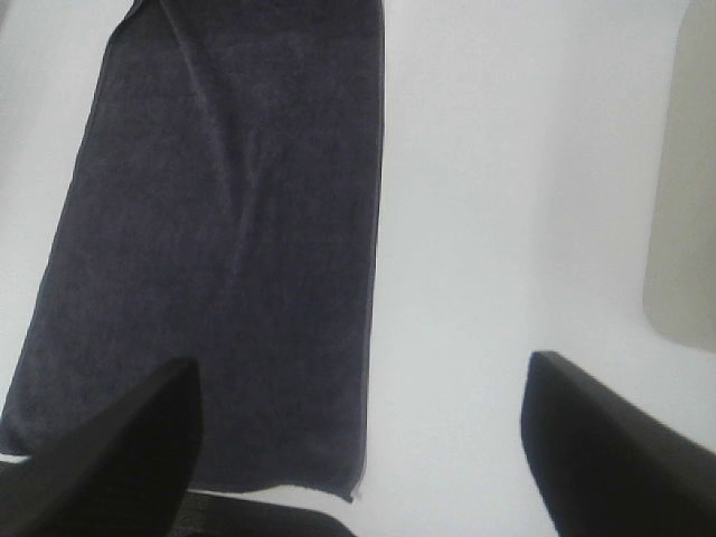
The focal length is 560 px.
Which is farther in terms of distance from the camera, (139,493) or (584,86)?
(584,86)

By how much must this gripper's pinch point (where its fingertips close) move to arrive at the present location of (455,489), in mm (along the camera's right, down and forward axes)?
(75, 153, 312)

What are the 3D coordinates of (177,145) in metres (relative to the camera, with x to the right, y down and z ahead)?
(-0.181, -0.103, 0.562)

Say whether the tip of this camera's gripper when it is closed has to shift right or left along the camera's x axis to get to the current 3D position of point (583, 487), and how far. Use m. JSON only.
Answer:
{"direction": "right", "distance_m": 0.036}

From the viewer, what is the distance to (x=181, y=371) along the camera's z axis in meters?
0.107

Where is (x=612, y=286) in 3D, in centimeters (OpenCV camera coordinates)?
(20.7, 3.1, 45.9)

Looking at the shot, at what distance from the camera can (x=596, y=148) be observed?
496mm

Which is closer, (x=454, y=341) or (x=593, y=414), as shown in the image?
(x=593, y=414)

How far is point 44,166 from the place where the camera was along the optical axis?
0.583 m

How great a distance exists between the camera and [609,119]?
19.75 inches

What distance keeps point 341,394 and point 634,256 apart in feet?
0.874

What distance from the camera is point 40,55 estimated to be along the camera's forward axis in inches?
24.67

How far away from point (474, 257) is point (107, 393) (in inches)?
13.46

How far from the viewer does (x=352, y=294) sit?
48.9 centimetres

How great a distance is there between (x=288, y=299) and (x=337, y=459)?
0.459 ft

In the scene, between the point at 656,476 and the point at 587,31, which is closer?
the point at 656,476

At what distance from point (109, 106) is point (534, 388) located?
590 mm

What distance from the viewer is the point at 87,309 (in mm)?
524

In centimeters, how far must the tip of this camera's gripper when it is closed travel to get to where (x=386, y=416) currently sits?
35.3

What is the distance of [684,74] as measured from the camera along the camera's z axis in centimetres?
50.0

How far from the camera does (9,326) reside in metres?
0.535

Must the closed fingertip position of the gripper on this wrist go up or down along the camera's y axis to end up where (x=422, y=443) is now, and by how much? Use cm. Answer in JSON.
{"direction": "down", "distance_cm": 12.3}

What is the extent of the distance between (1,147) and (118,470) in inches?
25.06

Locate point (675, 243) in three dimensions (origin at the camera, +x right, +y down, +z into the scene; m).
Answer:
(0.258, -0.005, 0.461)

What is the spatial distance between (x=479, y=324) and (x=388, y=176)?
159 millimetres
